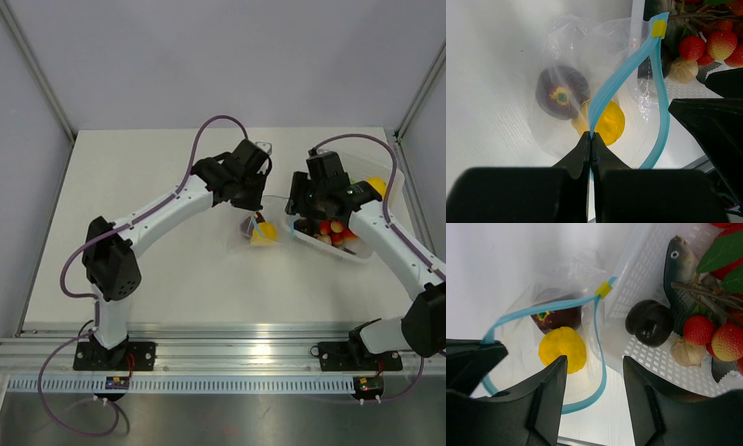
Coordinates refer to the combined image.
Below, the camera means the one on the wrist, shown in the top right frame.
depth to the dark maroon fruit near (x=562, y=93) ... 29.4 cm
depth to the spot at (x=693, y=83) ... 34.0 cm
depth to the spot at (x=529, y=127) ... 29.9 cm
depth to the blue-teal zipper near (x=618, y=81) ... 13.3 cm
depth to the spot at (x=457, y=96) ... 26.4 cm
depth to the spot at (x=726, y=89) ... 14.8 cm
